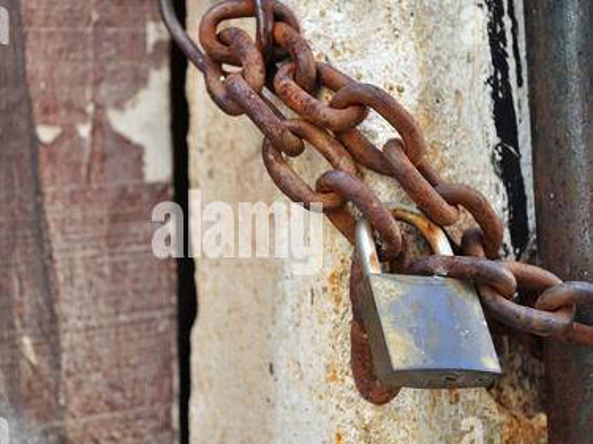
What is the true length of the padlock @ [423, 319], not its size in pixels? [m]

I'd guess 0.073 metres.

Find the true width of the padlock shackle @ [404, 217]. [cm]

It's about 3.4 centimetres across.

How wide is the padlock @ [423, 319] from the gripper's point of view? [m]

Somewhere near 0.045 metres.

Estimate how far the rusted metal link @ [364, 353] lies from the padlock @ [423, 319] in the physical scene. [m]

Straight line: 0.043 metres.

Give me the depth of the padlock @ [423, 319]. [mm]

That's 557 millimetres.

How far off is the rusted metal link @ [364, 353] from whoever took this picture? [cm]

Somewhere near 59.3 centimetres.

